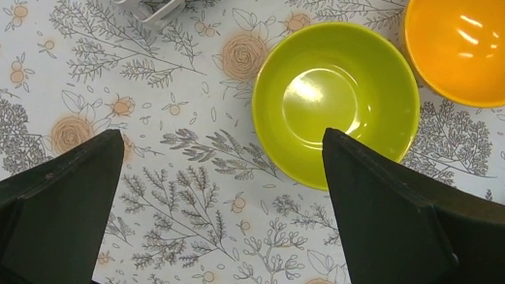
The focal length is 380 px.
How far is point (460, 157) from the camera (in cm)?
32.1
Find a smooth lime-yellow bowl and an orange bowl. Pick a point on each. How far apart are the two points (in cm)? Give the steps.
Smooth lime-yellow bowl: at (333, 75), depth ≈ 29.8 cm
Orange bowl: at (469, 21), depth ≈ 30.5 cm
Gap across the image ≈ 12.1 cm
Depth gap = 30.5 − 29.8 = 0.7 cm
Total distance = √(gap across the image² + depth gap²) = √(12.1² + 0.7²) = 12.1 cm
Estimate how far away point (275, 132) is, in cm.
28.5
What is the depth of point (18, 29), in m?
0.35
